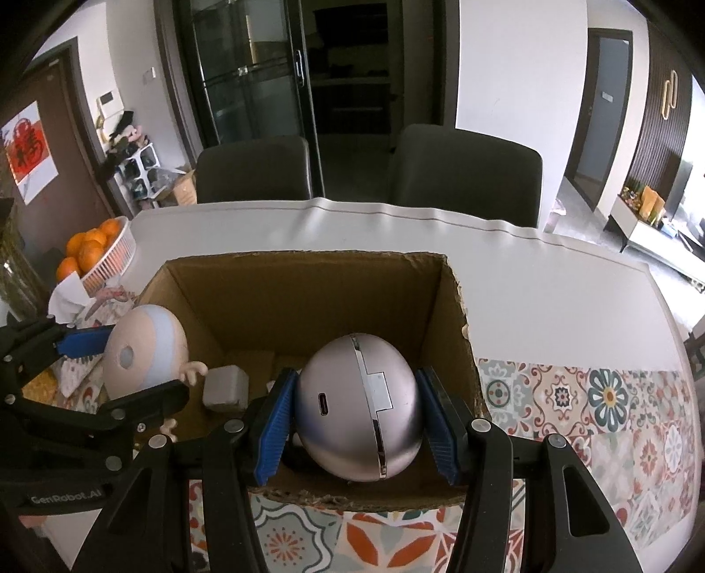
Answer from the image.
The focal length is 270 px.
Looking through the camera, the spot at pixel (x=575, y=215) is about 1.824 m away.
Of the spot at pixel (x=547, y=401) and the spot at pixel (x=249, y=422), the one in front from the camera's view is the spot at pixel (x=249, y=422).
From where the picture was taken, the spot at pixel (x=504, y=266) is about 0.382 m away.
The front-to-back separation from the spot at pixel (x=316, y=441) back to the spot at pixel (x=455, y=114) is 0.841 m.
